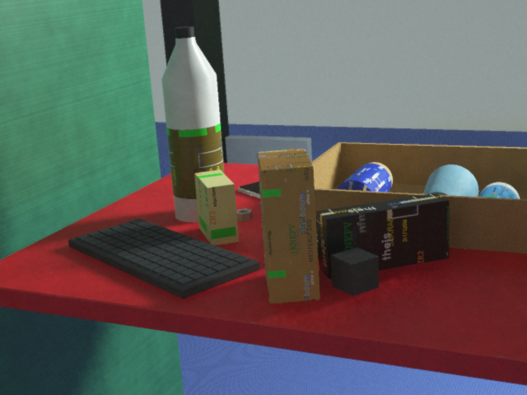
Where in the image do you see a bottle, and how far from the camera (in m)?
(190,121), 1.286 m

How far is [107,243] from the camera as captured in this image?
1207 millimetres

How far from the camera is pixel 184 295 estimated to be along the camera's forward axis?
1033 mm

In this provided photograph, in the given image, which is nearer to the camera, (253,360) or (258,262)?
(258,262)

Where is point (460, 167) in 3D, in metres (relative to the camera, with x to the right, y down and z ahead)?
(0.302, -0.046, 1.248)

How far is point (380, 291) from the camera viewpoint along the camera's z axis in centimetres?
101.6

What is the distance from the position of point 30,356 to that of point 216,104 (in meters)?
0.56

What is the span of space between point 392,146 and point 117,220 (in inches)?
19.61

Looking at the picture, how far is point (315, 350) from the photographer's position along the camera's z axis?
36.61 inches

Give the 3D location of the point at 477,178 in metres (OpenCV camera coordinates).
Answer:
(0.368, -0.033, 1.402)

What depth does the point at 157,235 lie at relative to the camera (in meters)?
1.23

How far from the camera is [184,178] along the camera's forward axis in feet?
4.32

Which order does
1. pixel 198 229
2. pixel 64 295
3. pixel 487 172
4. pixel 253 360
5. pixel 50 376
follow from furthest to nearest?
pixel 253 360 → pixel 50 376 → pixel 487 172 → pixel 198 229 → pixel 64 295

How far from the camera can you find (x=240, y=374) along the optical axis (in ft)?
8.38

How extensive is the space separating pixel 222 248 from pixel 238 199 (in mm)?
290

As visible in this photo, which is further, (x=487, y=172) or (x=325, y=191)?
(x=487, y=172)

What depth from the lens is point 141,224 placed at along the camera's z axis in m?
1.29

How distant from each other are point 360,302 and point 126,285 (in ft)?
1.04
